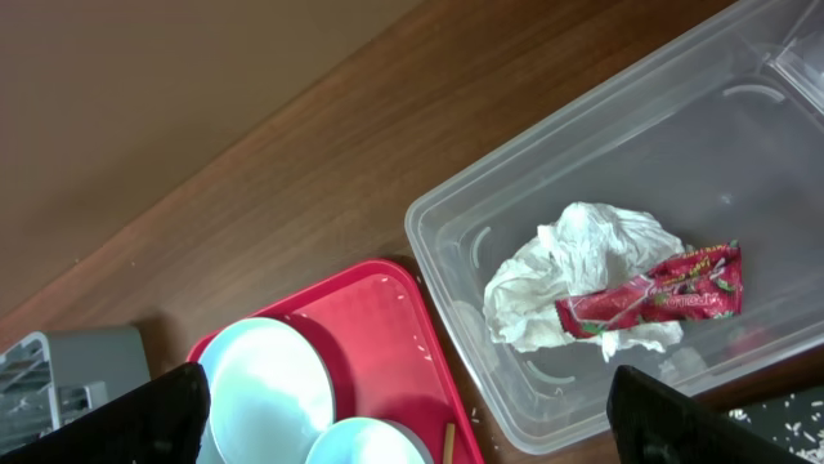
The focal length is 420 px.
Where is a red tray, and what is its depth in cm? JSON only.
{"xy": [358, 316], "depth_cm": 41.8}
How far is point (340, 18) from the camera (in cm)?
42.8
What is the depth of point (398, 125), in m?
0.45
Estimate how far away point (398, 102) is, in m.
0.45
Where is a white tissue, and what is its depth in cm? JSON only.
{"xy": [605, 242], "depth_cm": 32.0}
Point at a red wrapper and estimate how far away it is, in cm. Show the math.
Position in the image: (690, 288)
Opposite edges: (560, 320), (740, 277)
Size in the image = sqrt((740 - 560)**2 + (320 - 277)**2) = 185 px
Actual size ~ 13.2 cm
Depth = focal length * actual size / size in the image = 420 * 13.2 / 185 = 30.0 cm
